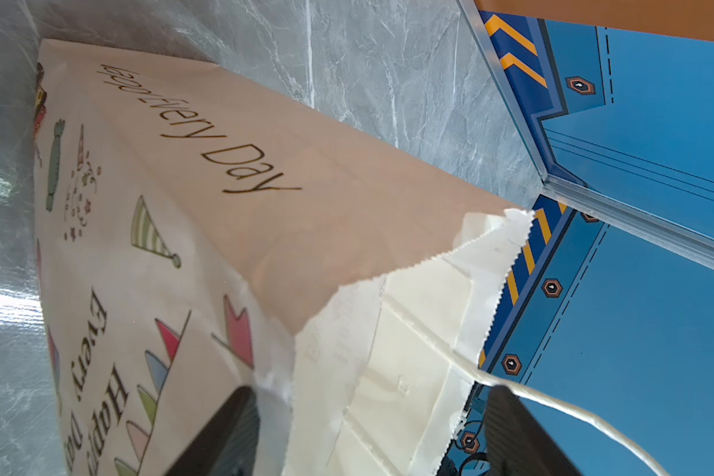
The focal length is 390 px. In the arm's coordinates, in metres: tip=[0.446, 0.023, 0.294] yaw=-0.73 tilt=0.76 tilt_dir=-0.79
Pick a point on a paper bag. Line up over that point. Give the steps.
Paper bag: pixel (168, 242)
Where the gripper would land: (99, 112)
Error right in the picture ≈ -0.019 m (measured in the arm's xy plane; from this camera angle, the point appears right of the landing spot)
Error up in the picture ≈ 0.020 m (measured in the arm's xy plane; from this camera angle, the point appears below the landing spot)
Picture right, in the arm's axes = (cos(yaw), sin(yaw)) = (cos(-0.73), sin(-0.73)) = (0.745, -0.667)
Picture up, in the arm's axes = (-sin(yaw), cos(yaw)) = (0.667, 0.745)
Move = error right · picture right + error up · picture up = -0.019 · (0.745, -0.667) + 0.020 · (0.667, 0.745) = (-0.001, 0.028) m
Target = tip + move = (0.446, 0.023) + (-0.001, 0.028) = (0.445, 0.051) m
Length of the move = √((-0.001)² + 0.028²) = 0.028 m
Lined up before the move (within 0.02 m)? 0.028 ≥ 0.02, so no
